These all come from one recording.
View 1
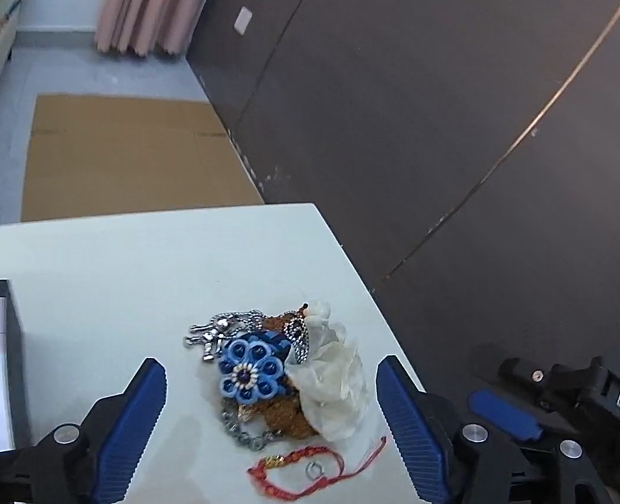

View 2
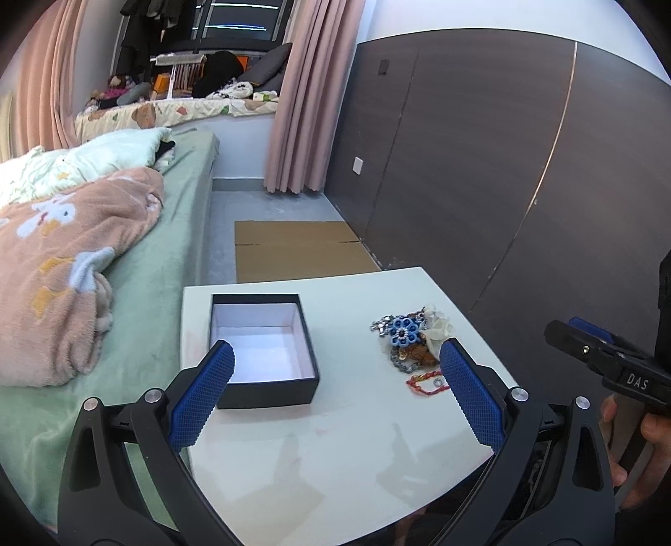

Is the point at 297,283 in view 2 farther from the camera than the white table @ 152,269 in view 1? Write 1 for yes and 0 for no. 1
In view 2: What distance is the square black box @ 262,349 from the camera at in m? ~0.293 m
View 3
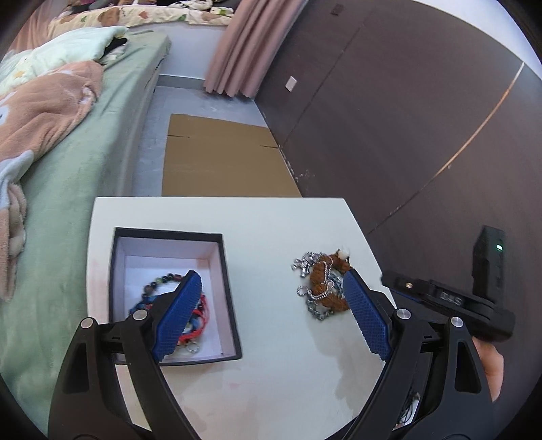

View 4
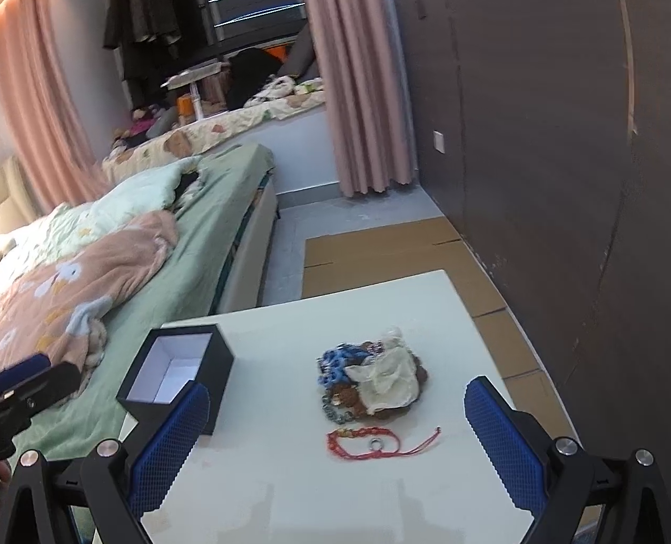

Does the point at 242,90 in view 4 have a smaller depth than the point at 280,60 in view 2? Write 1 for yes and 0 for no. 0
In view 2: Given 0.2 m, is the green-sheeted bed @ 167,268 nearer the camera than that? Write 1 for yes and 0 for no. 0
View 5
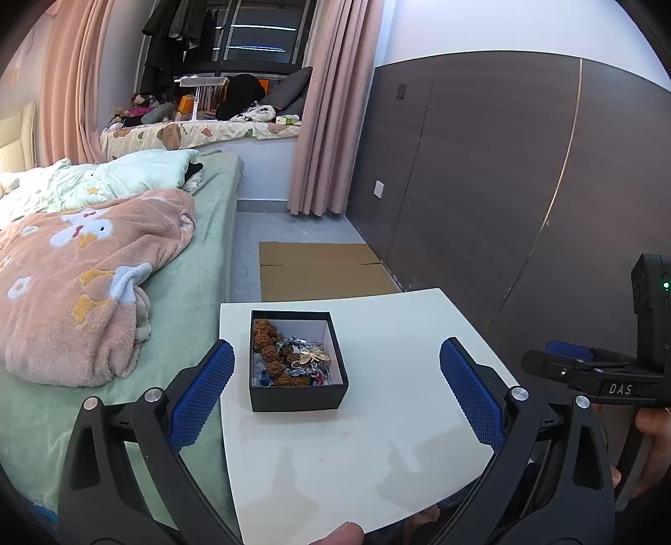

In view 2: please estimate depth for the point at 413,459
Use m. ~0.214 m
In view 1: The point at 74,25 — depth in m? ~1.076 m
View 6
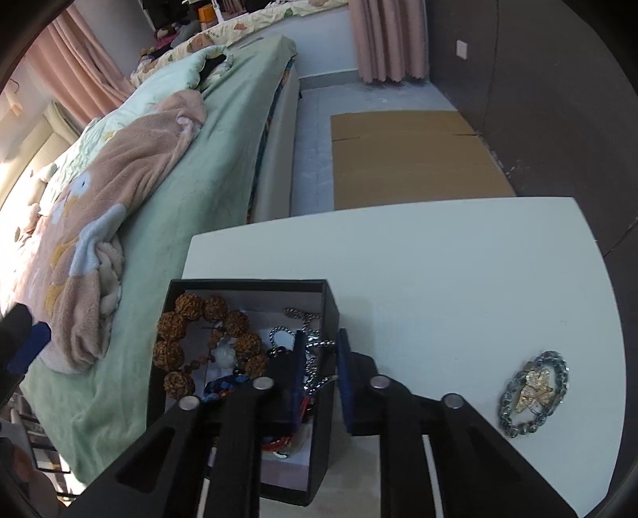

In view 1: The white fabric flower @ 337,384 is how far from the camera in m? ~0.204 m
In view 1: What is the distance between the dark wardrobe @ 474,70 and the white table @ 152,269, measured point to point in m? ~0.631 m
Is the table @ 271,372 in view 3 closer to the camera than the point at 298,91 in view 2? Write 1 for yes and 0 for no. 1
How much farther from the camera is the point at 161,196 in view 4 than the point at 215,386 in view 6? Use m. 0.721 m
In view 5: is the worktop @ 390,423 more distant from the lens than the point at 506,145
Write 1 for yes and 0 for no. 0
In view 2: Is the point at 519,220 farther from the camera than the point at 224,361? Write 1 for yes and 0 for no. 1
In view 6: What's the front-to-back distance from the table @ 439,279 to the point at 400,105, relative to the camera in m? ~0.824 m
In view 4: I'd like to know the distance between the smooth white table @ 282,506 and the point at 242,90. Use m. ~2.069 m
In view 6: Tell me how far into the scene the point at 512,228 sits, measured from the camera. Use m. ~0.163 m
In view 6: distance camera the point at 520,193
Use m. ~0.614 m
